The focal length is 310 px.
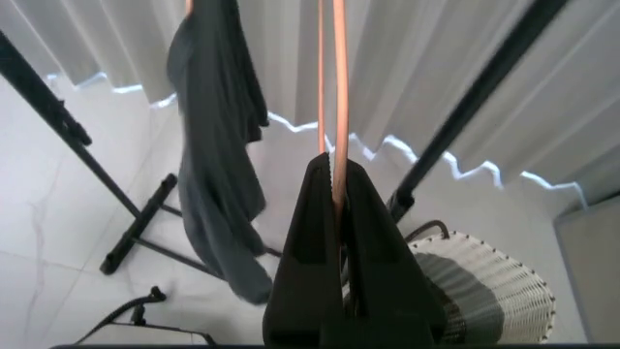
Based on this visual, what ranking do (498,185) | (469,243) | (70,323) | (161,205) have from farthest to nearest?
(498,185)
(161,205)
(70,323)
(469,243)

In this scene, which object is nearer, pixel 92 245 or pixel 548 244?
pixel 92 245

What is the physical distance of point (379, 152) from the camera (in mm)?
1429

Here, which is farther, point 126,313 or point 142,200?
point 142,200

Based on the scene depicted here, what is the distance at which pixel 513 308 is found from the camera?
2.558 ft

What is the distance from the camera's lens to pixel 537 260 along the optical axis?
1.248 m

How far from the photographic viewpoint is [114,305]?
0.980 meters

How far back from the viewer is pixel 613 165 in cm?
124.4

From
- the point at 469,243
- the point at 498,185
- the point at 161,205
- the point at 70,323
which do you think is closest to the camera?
the point at 469,243

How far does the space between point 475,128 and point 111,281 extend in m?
1.424

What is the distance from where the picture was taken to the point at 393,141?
1431 millimetres

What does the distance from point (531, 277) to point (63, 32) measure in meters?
1.743

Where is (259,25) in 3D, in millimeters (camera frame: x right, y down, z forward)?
(-159, -485, 1016)

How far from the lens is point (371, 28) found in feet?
3.152

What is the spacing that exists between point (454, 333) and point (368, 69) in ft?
2.946

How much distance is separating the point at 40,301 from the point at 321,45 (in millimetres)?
1202

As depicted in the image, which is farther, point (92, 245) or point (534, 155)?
point (534, 155)

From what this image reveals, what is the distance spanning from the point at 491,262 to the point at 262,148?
3.021 ft

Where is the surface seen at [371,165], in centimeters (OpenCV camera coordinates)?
(28.5, -4.1, 140.7)

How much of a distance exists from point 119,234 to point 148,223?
0.331 feet

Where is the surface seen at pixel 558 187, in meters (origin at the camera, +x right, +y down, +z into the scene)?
(1.154, 0.061, 1.420)

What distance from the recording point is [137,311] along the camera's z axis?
35.94 inches

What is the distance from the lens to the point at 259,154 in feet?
4.336
